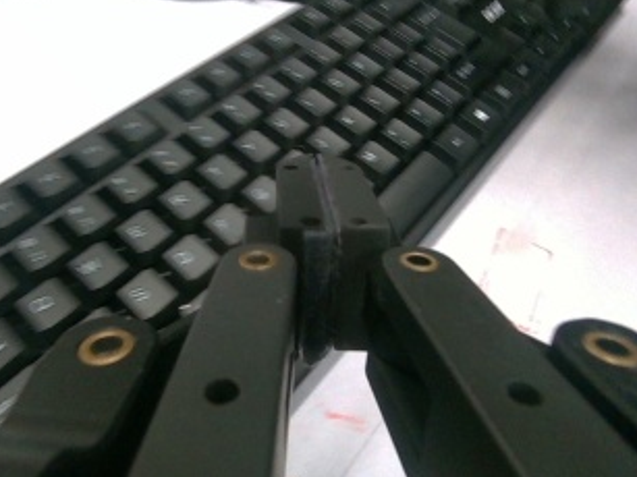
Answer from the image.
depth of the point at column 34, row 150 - 7 inches
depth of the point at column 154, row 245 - 6 inches
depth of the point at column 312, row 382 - 6 inches
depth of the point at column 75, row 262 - 6 inches
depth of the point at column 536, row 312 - 7 inches
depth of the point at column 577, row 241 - 8 inches
